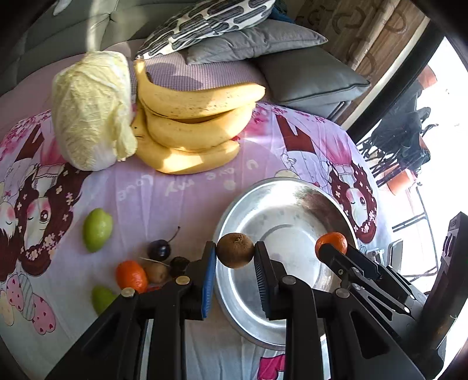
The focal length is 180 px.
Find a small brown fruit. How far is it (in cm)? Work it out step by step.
Pixel: (234, 248)
Edges: (222, 237), (248, 263)
Span in the image = sqrt((248 - 222)^2 + (263 - 237)^2) = 37 px
Actual span ≈ 2.5 cm
Depth = focal length * actual span / span in the image = 180 * 2.5 / 37 = 12.2 cm
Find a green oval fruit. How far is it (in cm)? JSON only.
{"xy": [98, 224], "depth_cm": 16.1}
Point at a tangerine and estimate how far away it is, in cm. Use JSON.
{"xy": [130, 275], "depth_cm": 15.0}
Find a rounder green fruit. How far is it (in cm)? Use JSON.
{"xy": [103, 296], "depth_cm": 13.4}
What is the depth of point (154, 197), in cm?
22.0
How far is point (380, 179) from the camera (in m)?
0.887
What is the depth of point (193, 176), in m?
0.254
